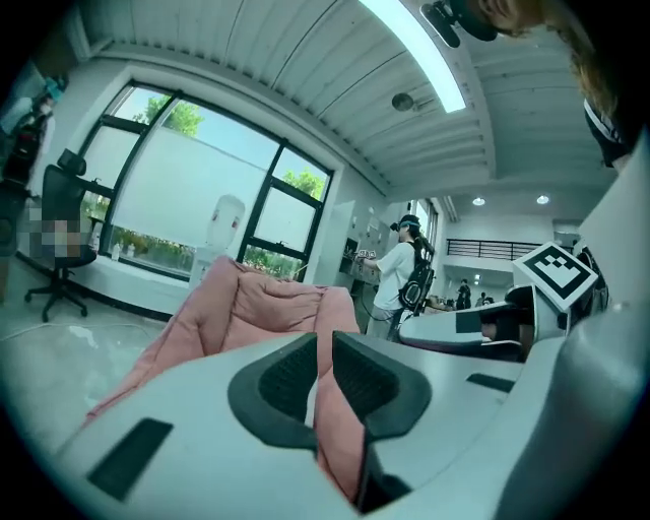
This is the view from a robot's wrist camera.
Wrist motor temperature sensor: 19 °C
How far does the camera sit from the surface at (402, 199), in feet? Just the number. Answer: 8.7
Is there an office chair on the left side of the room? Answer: Yes, there is a black office chair on the left side.
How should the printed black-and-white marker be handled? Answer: It should be held by its edges so that the printed pattern is not scratched or covered.
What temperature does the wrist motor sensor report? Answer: The wrist motor sensor reports a temperature of 19 °C.
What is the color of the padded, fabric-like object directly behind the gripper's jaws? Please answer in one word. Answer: Pink
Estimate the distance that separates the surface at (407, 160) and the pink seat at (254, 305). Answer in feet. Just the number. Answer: 9.3
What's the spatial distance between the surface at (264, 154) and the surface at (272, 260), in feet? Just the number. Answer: 4.8
